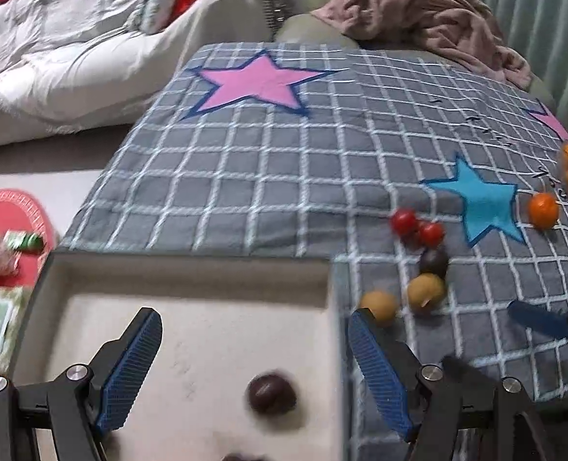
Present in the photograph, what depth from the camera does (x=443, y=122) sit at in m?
0.34

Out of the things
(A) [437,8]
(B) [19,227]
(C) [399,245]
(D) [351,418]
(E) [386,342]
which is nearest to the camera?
(E) [386,342]

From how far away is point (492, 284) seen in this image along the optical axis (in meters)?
0.21

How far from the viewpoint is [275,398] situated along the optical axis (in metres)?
0.14

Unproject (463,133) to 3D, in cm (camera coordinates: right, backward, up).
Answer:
(23.9, -33.0, 12.5)

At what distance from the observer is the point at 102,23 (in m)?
1.05

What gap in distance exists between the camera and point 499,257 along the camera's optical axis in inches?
8.73

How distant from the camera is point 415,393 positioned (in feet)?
0.23

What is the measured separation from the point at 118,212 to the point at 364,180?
9.02 inches

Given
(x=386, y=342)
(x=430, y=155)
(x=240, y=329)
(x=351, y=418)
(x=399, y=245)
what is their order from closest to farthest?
1. (x=386, y=342)
2. (x=351, y=418)
3. (x=240, y=329)
4. (x=399, y=245)
5. (x=430, y=155)

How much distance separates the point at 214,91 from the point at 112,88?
0.77 metres

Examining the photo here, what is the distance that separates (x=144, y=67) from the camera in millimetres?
808

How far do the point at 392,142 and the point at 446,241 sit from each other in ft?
0.44

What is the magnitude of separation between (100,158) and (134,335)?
1.31 metres

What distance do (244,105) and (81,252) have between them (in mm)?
262

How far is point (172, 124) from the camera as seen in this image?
0.33m

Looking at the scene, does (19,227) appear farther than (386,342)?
Yes

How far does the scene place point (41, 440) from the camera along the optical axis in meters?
0.12

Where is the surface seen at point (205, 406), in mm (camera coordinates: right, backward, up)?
(-45, -153, -106)

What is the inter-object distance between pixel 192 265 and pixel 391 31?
3.029ft

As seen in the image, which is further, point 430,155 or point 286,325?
point 430,155

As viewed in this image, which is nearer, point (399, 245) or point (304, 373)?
point (304, 373)

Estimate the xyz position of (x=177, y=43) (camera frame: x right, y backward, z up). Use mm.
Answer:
(-313, -750, 579)
